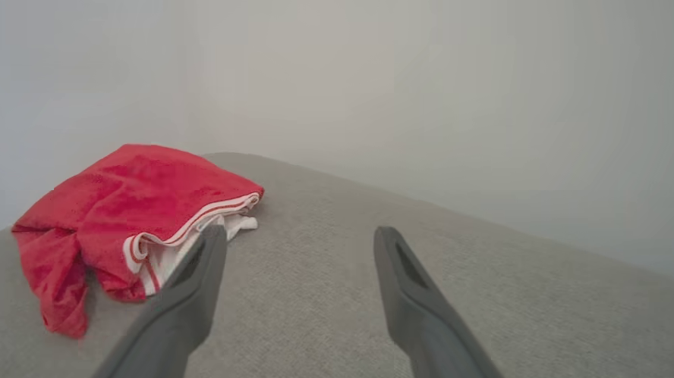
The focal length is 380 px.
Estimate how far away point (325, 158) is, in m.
0.759
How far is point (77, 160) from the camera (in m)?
0.900
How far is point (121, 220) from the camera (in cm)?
35.2
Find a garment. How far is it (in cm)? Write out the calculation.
Pixel: (116, 223)
Edges: (30, 285), (221, 169)
Apparent span = sqrt((221 - 30)^2 + (285 - 169)^2) = 223 px
Real span ≈ 20.2 cm
Distance = focal length * real span / apparent span = 380 * 20.2 / 223 = 34.4 cm
